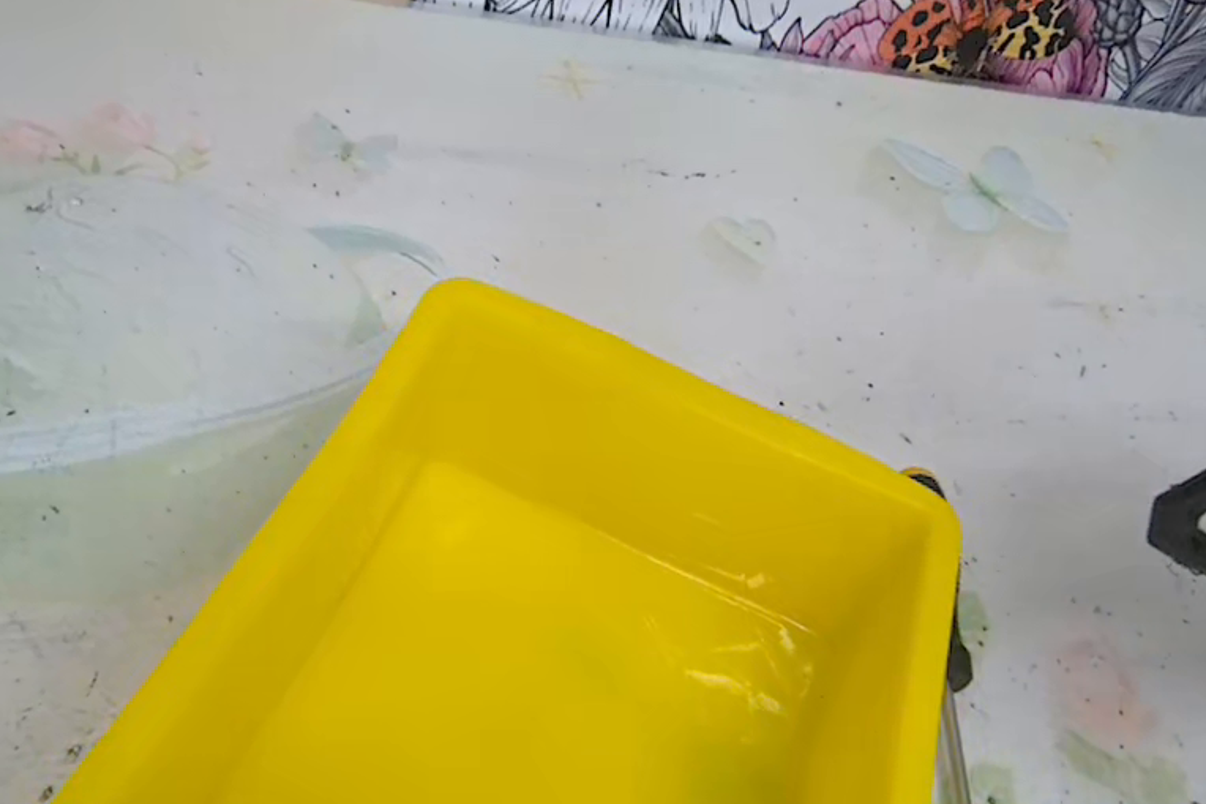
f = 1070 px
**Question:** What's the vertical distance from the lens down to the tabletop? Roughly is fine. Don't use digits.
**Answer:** Twenty-nine centimetres

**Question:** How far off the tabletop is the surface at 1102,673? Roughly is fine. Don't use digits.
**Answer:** Zero centimetres

